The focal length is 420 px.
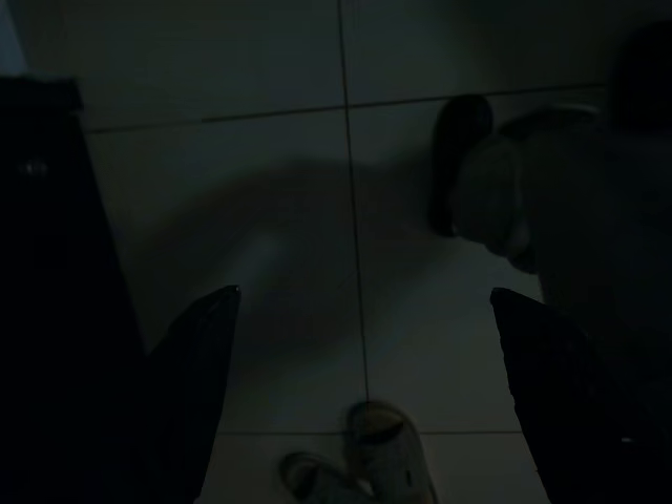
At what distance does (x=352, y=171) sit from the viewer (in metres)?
0.590

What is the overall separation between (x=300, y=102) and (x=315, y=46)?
0.071 metres

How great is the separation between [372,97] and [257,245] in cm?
27.1

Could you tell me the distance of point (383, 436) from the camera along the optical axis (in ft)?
2.360

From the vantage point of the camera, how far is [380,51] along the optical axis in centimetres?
53.2

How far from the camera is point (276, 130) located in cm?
57.7

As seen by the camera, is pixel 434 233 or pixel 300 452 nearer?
pixel 434 233

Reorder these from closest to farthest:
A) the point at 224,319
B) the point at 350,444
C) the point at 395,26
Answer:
the point at 224,319, the point at 395,26, the point at 350,444

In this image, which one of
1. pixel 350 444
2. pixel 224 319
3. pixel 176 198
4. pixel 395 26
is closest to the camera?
pixel 224 319

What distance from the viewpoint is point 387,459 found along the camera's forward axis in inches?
27.96

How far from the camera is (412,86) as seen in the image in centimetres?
54.4

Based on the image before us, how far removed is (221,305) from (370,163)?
51.1 cm

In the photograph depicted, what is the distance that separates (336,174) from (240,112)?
155mm

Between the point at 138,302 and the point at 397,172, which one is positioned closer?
the point at 397,172

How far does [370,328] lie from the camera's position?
0.683 meters

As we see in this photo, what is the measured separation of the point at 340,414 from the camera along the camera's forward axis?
0.758m

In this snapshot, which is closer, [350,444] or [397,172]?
[397,172]

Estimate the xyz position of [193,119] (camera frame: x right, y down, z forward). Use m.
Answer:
(-0.198, -0.185, 0.582)

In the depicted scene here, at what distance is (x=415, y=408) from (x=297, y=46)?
60.3 cm

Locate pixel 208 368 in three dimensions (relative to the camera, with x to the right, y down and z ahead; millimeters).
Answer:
(-26, 24, 86)

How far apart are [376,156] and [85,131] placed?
421 millimetres

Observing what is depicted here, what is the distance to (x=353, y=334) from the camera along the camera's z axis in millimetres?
690

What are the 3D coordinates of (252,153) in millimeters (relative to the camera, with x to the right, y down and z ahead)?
(-117, -139, 591)
